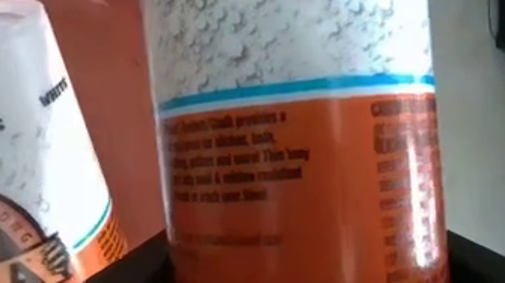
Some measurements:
> Tell the distance of the fingers tips to the orange-and-white sealant tube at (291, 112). Roughly is fine.
2 inches
